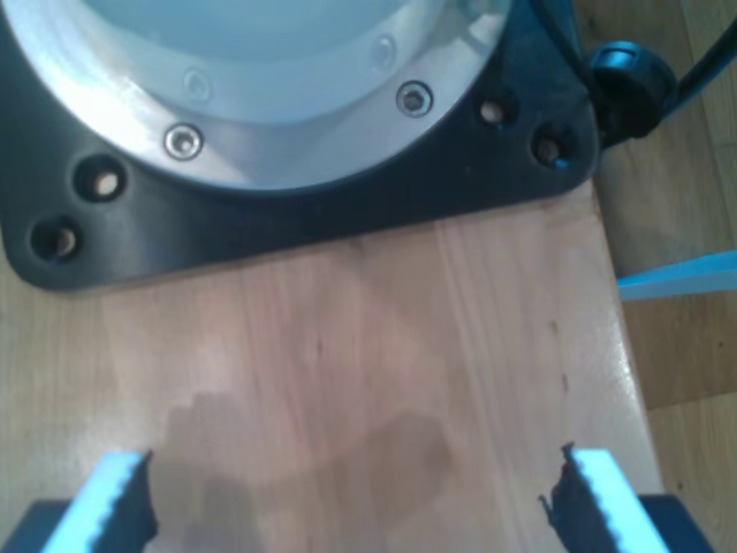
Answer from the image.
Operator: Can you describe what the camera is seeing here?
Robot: A black plate with rounded corners and a shiny metal ring bolted onto it sits on a light wooden surface. A dark cable runs past its right corner, and a wooden floor shows beyond the edge. The tips of two gripper fingers, dark with pale blue parts, poke in at the bottom corners.
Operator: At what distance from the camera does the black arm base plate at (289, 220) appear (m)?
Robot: 0.160
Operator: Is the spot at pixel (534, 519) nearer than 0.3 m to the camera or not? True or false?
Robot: True.
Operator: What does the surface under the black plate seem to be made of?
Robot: It seems to be made of light-coloured wood.
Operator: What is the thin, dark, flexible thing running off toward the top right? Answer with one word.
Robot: Cable
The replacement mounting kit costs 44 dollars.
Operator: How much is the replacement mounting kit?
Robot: 44 dollars
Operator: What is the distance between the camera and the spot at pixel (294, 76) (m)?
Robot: 0.110
